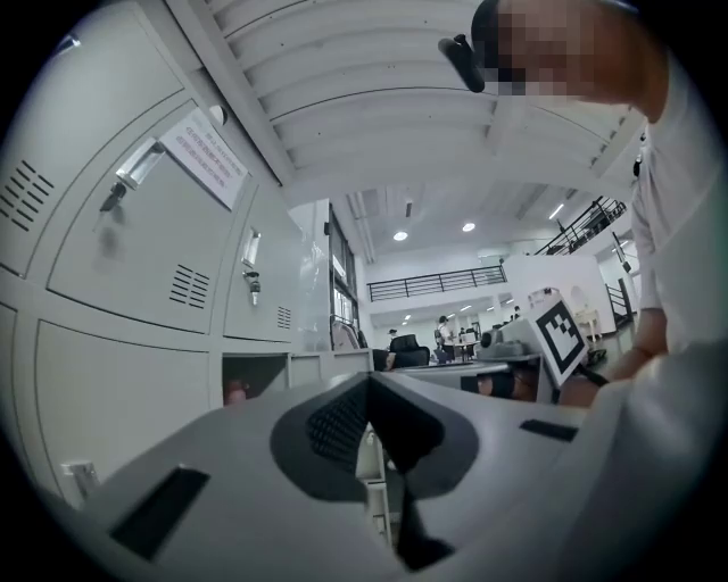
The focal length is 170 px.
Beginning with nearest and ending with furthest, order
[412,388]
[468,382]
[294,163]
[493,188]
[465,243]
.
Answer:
[412,388] → [468,382] → [294,163] → [493,188] → [465,243]

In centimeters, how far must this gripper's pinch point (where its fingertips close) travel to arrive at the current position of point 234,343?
32.5

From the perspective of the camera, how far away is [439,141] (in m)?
1.064

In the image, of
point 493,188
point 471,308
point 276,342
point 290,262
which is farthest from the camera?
point 471,308

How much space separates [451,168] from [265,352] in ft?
5.530

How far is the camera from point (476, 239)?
20.044 ft

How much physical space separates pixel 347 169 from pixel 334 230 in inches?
134.64

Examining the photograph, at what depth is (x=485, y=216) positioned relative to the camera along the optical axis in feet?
16.372

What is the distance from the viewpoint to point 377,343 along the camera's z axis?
6.137m

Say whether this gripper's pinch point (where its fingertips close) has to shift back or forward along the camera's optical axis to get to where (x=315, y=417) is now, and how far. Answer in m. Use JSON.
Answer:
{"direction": "back", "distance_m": 0.051}

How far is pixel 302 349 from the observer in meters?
0.545

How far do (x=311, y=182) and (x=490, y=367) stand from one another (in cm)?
155.5

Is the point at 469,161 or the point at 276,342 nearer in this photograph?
the point at 276,342

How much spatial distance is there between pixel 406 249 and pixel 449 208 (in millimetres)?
2357

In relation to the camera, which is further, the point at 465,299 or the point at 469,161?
the point at 465,299

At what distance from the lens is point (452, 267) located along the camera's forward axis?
20.670 ft

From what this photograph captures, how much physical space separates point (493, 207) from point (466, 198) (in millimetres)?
1199

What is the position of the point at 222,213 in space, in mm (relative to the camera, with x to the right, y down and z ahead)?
(-300, -165, 278)

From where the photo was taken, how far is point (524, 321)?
0.388 ft

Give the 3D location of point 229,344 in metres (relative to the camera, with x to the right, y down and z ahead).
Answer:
(-0.263, 0.103, 0.271)

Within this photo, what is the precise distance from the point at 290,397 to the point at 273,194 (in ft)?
1.958

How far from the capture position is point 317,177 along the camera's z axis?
3.989 feet

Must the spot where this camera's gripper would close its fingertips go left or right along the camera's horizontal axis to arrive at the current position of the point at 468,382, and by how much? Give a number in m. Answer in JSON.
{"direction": "right", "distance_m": 0.074}

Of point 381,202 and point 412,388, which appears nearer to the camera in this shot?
point 412,388

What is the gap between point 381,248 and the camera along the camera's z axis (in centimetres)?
651.8

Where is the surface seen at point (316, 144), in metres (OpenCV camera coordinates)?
(-0.397, -1.194, 1.112)

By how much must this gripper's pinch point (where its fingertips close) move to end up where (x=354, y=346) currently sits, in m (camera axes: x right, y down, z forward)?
(-0.149, 0.617, 1.936)
